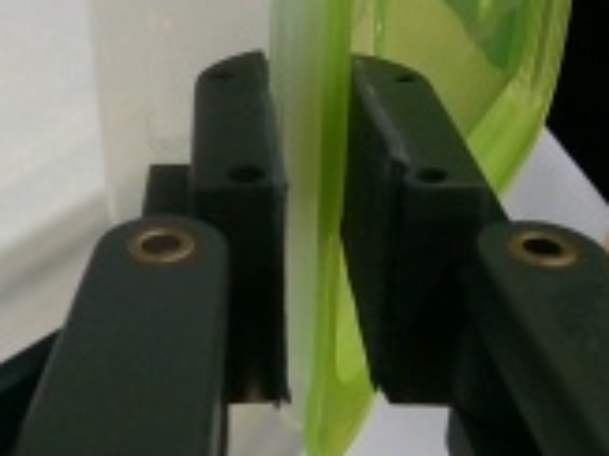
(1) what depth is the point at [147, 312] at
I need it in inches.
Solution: approximately 2.6 in
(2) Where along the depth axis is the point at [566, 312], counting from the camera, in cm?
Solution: approximately 7.1 cm
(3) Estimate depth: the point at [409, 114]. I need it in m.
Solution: approximately 0.098 m
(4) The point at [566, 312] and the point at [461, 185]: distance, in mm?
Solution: approximately 18 mm
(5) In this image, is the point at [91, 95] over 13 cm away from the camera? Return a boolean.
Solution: true
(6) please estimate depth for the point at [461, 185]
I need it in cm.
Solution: approximately 8.3 cm
